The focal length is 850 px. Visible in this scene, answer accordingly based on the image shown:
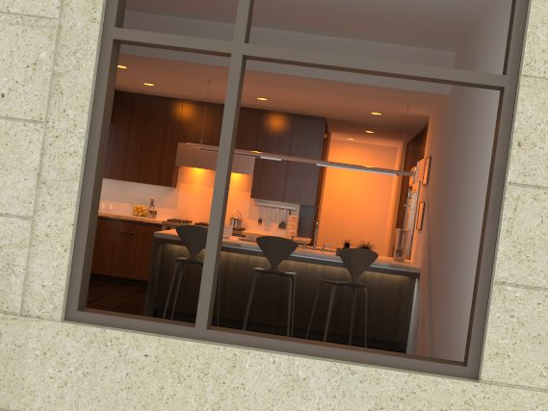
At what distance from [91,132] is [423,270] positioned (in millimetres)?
4312

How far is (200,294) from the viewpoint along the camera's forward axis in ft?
15.6

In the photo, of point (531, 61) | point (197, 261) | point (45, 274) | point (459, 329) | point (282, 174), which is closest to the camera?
point (531, 61)

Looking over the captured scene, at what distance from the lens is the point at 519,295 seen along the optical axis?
4511 millimetres

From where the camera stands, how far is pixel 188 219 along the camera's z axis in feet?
39.4

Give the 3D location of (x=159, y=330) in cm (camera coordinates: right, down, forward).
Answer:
(-64, 70, 479)

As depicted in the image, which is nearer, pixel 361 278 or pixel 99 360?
pixel 99 360

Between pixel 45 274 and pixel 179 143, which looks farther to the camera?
pixel 179 143

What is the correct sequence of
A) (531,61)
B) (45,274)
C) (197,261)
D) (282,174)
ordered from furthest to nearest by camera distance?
(282,174) → (197,261) → (45,274) → (531,61)

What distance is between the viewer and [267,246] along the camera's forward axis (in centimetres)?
845

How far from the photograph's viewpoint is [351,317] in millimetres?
8742

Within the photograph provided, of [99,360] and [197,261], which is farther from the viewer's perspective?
[197,261]

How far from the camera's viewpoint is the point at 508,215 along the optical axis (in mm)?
4518

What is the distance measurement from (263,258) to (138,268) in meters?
3.01

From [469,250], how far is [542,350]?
1.13m

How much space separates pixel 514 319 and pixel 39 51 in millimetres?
2977

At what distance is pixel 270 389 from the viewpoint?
15.2 ft

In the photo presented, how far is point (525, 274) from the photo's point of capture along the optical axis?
451cm

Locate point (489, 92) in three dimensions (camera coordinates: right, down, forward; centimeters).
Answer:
(141, -74, 554)

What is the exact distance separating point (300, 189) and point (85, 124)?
22.8ft

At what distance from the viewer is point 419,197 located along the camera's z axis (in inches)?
381

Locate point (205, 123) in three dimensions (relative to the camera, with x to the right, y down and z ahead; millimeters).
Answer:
(-928, -1115, 11683)

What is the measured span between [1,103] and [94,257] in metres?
6.81
